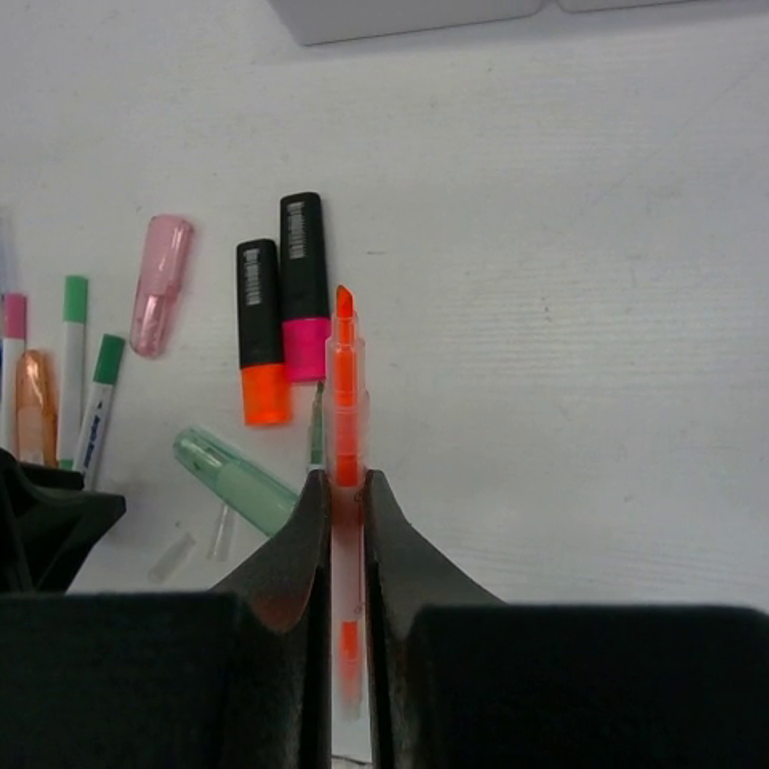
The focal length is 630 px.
1. is the pink-capped pen at [169, 239] over 4 centimeters wide
Yes or no?
No.
2. Where along the depth axis is the orange highlighter at [346, 401], counting from the camera? Tell me briefly.
Roughly 13.0 centimeters.
3. How long is the pink-capped pen at [169, 239] please? Tell me briefly.
Roughly 8.4 centimeters.
4. Depth to the pink-capped pen at [169, 239], please. Tell me briefly.
Somewhere near 37.2 centimeters.
